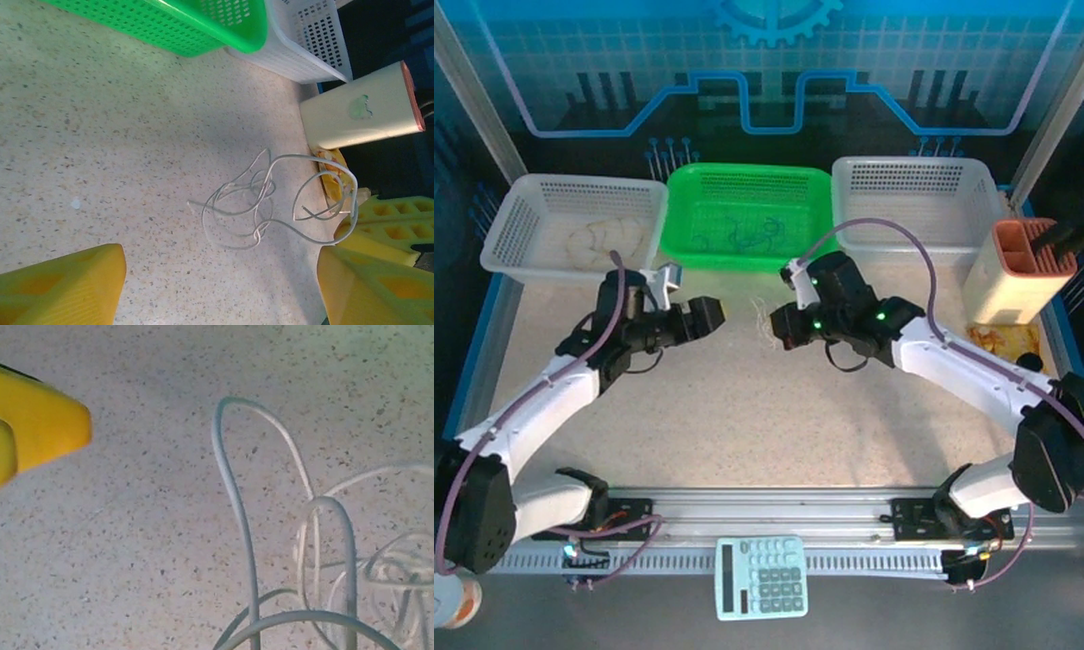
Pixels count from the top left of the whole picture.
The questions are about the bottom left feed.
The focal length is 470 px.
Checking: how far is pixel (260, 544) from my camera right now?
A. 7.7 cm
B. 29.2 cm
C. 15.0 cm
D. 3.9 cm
B

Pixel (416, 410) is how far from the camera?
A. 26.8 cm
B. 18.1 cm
A

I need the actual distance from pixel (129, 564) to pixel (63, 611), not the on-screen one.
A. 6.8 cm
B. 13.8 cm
A

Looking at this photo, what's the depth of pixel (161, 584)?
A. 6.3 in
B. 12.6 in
B

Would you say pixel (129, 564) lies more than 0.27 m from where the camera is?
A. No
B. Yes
B

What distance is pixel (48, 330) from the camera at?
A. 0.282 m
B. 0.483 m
B

